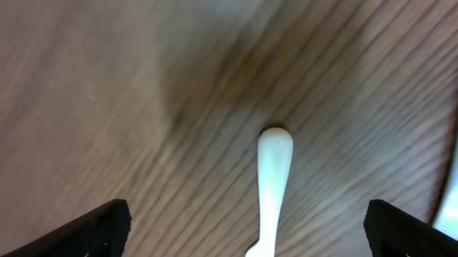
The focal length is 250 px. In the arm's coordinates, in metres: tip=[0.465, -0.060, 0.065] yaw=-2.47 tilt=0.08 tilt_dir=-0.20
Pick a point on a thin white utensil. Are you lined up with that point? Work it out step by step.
Thin white utensil: at (275, 147)
Going straight down, the gripper lands at: (249, 135)
Offset right in the image ≈ 0.017 m
Offset up in the image ≈ -0.006 m
Image right, in the arm's axes = (cos(yaw), sin(yaw)) = (cos(-2.47), sin(-2.47)) = (-0.783, -0.622)
Image up, in the arm's axes = (-sin(yaw), cos(yaw)) = (0.622, -0.783)
Move = offset right × image right + offset up × image up = 0.017 × (-0.783, -0.622) + (-0.006) × (0.622, -0.783) = (-0.017, -0.006) m
Target = tip + move = (0.465, -0.060) + (-0.017, -0.006) = (0.448, -0.066) m
Distance to move = √((-0.017)² + (-0.006)²) = 0.018 m
Lined up (within 0.02 m)? 0.018 < 0.02, so yes
